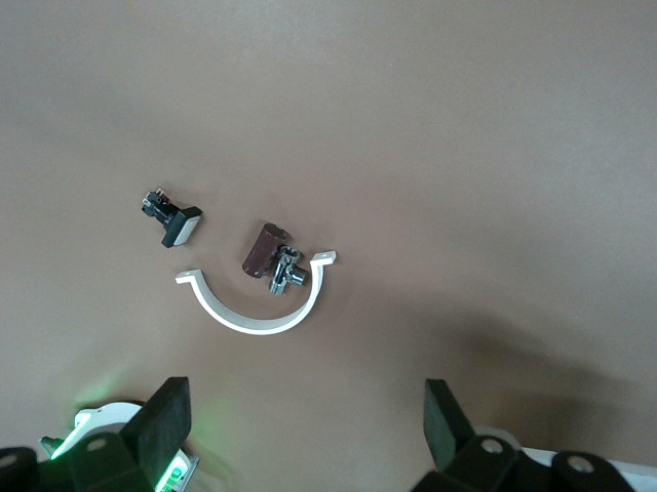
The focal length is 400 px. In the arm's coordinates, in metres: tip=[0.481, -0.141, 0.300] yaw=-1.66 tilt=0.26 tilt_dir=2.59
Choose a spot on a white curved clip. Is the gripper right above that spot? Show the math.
White curved clip: pixel (220, 312)
Spot straight below the gripper: (354, 220)
Gap right in the picture ≈ -0.169 m
Gap up in the picture ≈ -0.120 m
Picture right, in the arm's axes = (cos(yaw), sin(yaw)) = (cos(-1.66), sin(-1.66)) = (-0.089, -0.996)
Picture up, in the arm's axes = (-sin(yaw), cos(yaw)) = (0.996, -0.089)
Move = gap right × picture right + gap up × picture up = -0.169 × (-0.089, -0.996) + (-0.120) × (0.996, -0.089) = (-0.104, 0.179) m
Goal = tip + move = (0.481, -0.141) + (-0.104, 0.179) = (0.377, 0.038) m
Length of the move = √((-0.104)² + 0.179²) = 0.207 m
Lined up (within 0.02 m)? 0.207 ≥ 0.02, so no
